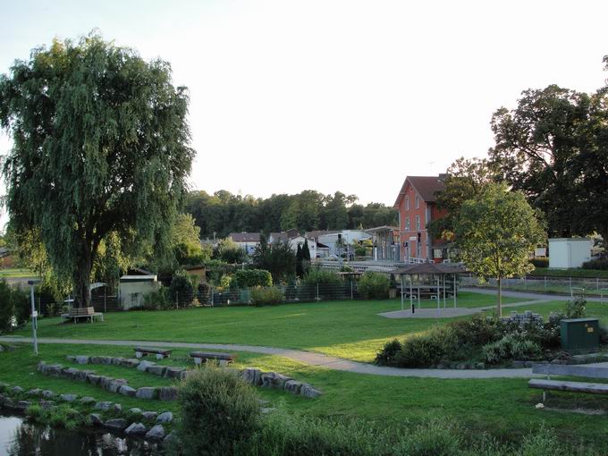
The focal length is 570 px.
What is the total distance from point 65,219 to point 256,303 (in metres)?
15.3

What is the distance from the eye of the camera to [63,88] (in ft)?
84.8

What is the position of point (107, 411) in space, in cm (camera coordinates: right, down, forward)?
(-485, 454, 1405)

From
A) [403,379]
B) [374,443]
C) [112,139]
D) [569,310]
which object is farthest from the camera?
[112,139]

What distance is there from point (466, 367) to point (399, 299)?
24019mm

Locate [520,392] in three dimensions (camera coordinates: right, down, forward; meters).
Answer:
(4.10, 3.12, 10.75)

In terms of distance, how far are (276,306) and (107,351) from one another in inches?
731

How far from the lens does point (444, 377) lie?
503 inches

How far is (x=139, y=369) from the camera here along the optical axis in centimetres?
1661

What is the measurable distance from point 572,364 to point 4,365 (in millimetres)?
18195

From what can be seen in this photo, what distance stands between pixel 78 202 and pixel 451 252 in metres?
17.7

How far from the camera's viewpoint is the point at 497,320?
53.6 ft

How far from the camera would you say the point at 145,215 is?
1080 inches

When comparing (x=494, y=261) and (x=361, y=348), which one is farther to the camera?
(x=494, y=261)

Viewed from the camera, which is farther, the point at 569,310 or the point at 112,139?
the point at 112,139

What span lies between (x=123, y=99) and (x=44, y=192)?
5.79m

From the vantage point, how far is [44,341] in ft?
77.5

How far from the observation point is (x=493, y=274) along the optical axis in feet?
74.7

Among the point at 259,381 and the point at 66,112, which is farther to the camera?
the point at 66,112

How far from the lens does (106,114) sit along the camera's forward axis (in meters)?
26.2

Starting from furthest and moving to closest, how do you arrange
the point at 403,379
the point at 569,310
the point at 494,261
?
the point at 494,261 > the point at 569,310 > the point at 403,379

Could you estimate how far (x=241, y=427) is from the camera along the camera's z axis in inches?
359

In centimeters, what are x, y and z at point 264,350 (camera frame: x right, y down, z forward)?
(-128, 391, 1822)
